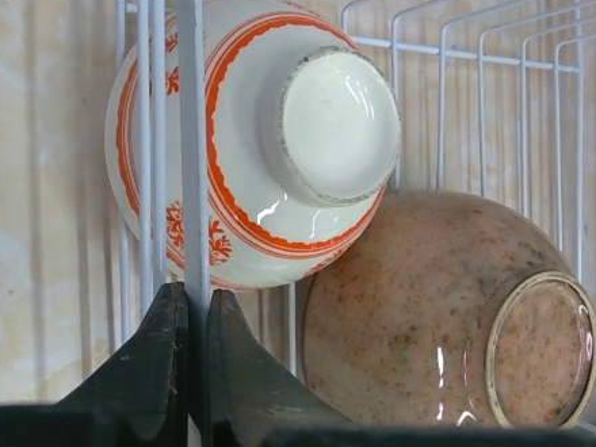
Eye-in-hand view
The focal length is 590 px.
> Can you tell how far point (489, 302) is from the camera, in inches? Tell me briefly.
8.8 inches from the camera.
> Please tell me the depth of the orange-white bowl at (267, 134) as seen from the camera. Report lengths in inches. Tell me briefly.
6.8 inches from the camera.
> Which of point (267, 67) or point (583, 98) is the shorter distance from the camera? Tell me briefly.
Looks like point (267, 67).
